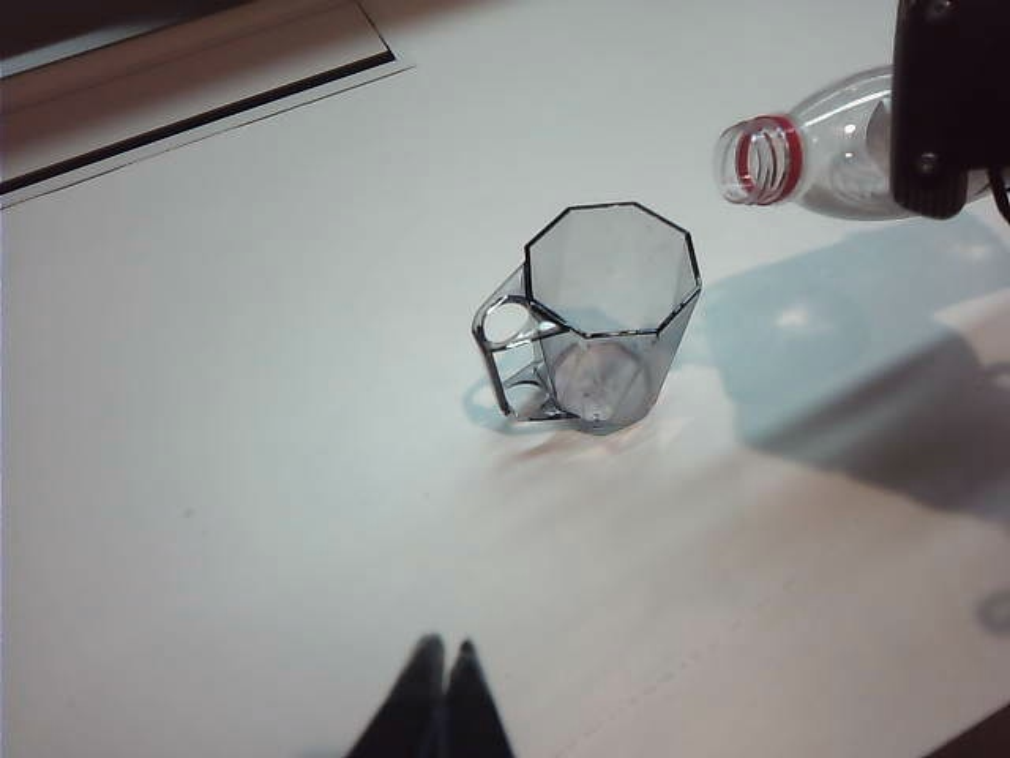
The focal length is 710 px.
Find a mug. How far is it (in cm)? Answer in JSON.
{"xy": [608, 280], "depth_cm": 37.9}
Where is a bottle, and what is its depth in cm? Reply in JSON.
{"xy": [818, 157], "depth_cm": 26.7}
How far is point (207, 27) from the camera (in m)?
0.60
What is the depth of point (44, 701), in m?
0.34
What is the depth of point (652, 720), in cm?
31.9
